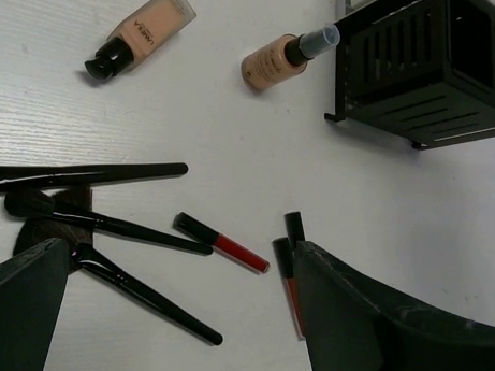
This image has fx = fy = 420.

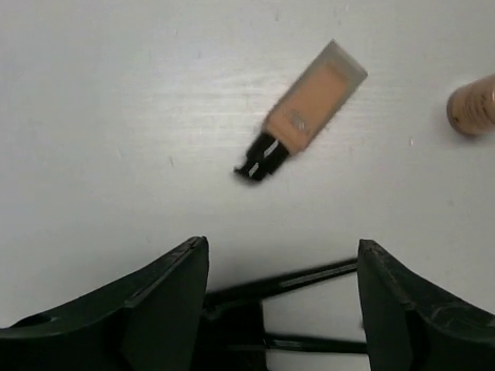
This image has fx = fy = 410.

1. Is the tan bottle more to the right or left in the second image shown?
right
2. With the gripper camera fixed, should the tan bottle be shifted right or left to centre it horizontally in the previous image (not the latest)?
right
